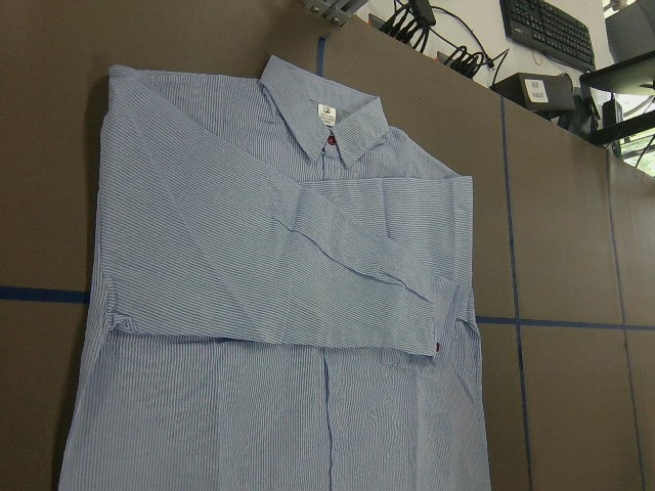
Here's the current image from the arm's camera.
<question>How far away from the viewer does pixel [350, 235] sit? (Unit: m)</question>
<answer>Around 0.576 m.</answer>
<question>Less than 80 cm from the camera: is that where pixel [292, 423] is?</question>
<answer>Yes.</answer>
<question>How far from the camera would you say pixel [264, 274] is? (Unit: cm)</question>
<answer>That's 49.2 cm.</answer>
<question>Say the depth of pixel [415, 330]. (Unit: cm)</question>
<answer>Depth: 60.6 cm.</answer>
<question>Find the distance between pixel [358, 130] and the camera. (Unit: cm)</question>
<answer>60.9 cm from the camera.</answer>
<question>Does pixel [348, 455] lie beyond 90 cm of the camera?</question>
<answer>No.</answer>
